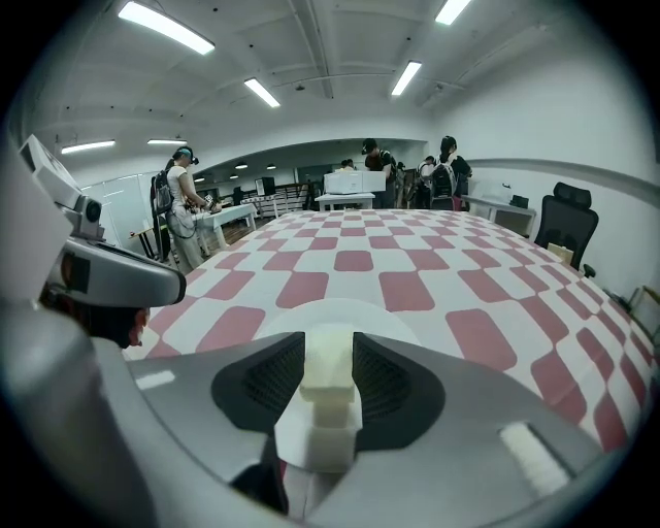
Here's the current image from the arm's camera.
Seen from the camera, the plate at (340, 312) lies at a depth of 17 cm.
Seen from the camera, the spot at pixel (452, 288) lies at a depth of 19 cm.
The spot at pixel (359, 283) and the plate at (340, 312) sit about 7 cm from each other.
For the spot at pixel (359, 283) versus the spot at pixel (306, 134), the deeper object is the spot at pixel (306, 134).
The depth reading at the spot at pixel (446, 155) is 147 cm.
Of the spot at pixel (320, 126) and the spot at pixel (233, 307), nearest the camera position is the spot at pixel (233, 307).
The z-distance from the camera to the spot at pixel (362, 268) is 26 cm.
